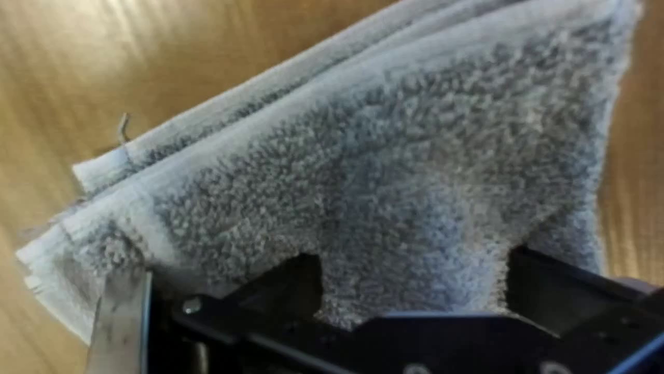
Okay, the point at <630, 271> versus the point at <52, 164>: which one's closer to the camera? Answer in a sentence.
Comparing how far the point at <630, 271> and the point at <52, 164> are from the camera, the nearer is the point at <52, 164>.

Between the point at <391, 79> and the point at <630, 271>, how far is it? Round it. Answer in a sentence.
A straight line from the point at <630, 271> to the point at <391, 79> would be 5 inches long.

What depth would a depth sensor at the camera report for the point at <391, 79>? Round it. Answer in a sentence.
The point at <391, 79> has a depth from the camera of 4 inches.

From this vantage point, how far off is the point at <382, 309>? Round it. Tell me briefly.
The depth at the point at <382, 309> is 6 inches.

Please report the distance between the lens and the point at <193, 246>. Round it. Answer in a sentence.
The picture puts the point at <193, 246> at a depth of 5 inches.

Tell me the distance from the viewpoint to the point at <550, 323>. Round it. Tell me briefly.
The point at <550, 323> sits 5 inches from the camera.

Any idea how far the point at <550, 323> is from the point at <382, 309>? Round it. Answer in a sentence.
The distance of the point at <550, 323> from the point at <382, 309> is about 2 inches.

